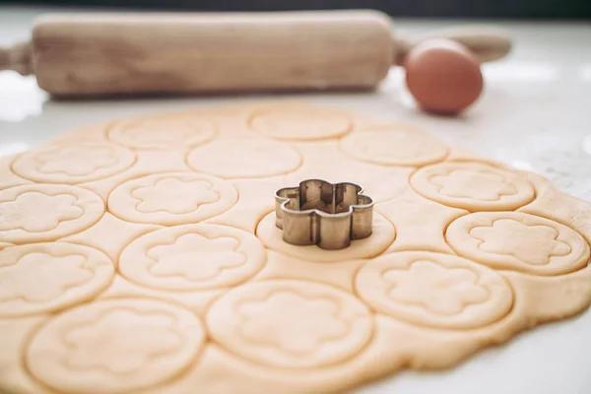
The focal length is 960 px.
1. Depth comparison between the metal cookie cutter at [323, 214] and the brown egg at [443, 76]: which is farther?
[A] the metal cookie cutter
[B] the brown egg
B
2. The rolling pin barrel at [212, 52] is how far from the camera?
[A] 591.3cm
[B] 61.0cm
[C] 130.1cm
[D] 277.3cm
B
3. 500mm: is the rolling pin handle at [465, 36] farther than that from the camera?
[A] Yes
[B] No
A
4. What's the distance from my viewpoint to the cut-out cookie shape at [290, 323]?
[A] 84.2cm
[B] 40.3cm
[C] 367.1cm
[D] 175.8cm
B
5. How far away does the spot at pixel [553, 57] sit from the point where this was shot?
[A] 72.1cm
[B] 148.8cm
A
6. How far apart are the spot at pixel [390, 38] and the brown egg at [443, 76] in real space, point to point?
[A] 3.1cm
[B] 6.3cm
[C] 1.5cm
B
